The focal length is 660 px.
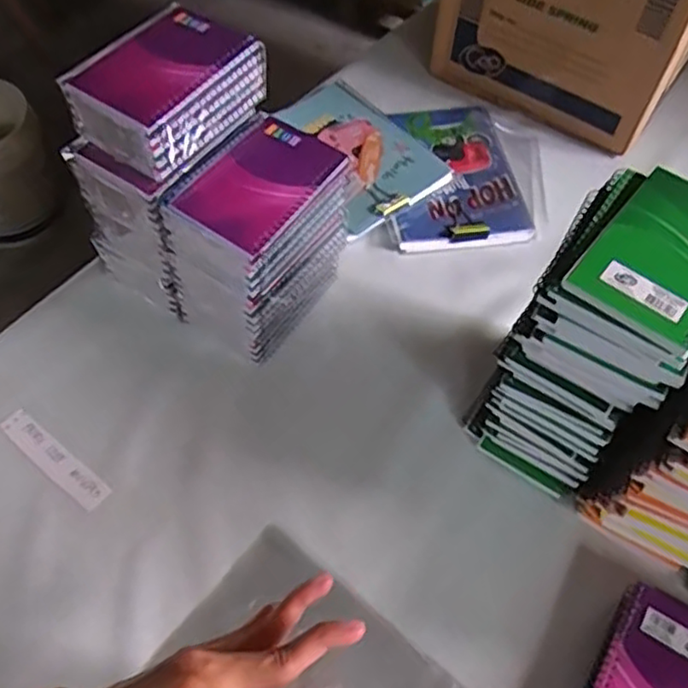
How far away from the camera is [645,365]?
39.9 centimetres

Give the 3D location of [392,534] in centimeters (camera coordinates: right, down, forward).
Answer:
(4.0, 16.0, 55.7)

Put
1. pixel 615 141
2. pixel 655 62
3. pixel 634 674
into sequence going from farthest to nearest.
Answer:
pixel 615 141, pixel 655 62, pixel 634 674

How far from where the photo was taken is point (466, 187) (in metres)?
0.767

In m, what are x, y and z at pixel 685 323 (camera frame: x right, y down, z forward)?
(0.199, -0.012, 0.385)

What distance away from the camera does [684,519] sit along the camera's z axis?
480mm

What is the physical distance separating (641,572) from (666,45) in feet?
1.766

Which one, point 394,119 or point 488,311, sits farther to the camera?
point 394,119

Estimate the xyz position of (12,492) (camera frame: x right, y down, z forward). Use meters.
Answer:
(-0.276, 0.124, 0.553)

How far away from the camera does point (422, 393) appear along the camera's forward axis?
614 mm

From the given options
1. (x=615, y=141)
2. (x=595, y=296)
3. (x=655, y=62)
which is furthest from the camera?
(x=615, y=141)

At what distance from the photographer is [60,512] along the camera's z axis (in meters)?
0.541

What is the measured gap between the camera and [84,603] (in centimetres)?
50.4

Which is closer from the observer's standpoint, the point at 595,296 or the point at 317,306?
the point at 595,296

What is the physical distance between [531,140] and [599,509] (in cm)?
48.7

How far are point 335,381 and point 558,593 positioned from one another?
0.849 ft

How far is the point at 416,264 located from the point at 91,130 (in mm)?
342

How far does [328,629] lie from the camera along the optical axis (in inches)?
14.39

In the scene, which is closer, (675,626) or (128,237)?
(675,626)

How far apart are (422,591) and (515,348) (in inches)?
8.26

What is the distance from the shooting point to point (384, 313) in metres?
0.659

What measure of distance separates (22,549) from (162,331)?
231 mm

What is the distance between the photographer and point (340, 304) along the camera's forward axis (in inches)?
26.04
